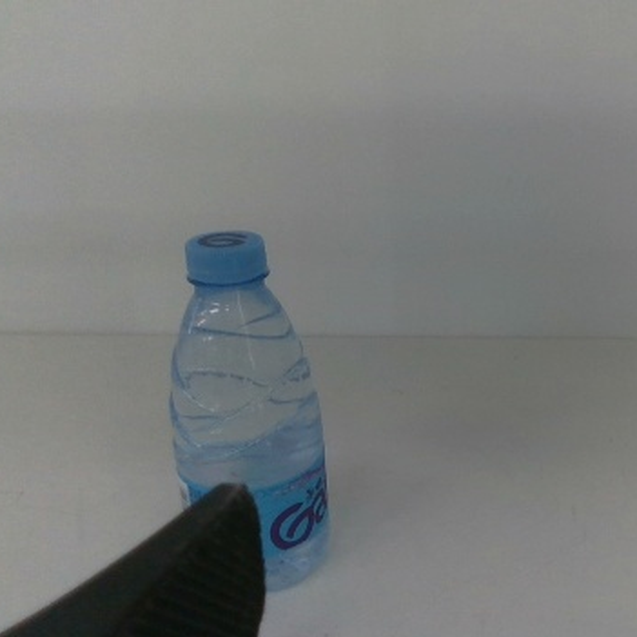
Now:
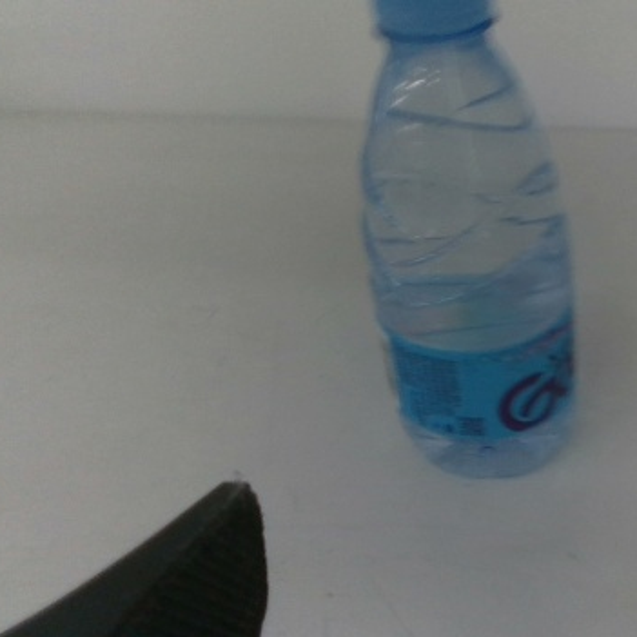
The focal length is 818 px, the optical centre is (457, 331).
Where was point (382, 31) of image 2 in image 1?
[188, 280]
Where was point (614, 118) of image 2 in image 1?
[356, 325]
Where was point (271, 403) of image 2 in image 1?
[79, 556]
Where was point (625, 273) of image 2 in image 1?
[365, 439]
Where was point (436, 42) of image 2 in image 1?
[226, 287]
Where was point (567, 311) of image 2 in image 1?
[320, 460]
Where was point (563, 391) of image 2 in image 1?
[319, 518]
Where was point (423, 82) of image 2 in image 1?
[218, 310]
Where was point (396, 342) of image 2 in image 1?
[193, 488]
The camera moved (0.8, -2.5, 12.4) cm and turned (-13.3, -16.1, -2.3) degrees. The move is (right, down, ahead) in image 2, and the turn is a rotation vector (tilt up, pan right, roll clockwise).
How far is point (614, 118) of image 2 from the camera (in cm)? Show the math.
Match in image 1: (356, 325)
Lens distortion: small
With the camera's turn undone = (356, 325) rotated by (13.3, 16.1, 2.3) degrees = (593, 130)
Shift in x = 593 - 614 = -21 px
Pixels from centre = 593 - 457 = 136 px
Depth = (focal length * move right - pixels from centre * move ahead) / shift = (818 * 0.8 - 136 * 12.4) / (-21) = (654.4 - 1686.4) / (-21) = -1032 / (-21) = 49.1 cm
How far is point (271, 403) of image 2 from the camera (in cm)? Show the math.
Match in image 1: (79, 556)
Lens distortion: small
With the camera's turn undone = (79, 556) rotated by (13.3, 16.1, 2.3) degrees = (336, 341)
Shift in x = 336 - 271 = 65 px
Pixels from centre = 336 - 457 = -121 px
Depth = (focal length * move right - pixels from centre * move ahead) / shift = (818 * 0.8 - (-121) * 12.4) / 65 = (654.4 - (-1500.4)) / 65 = 2154.8 / 65 = 33.2 cm
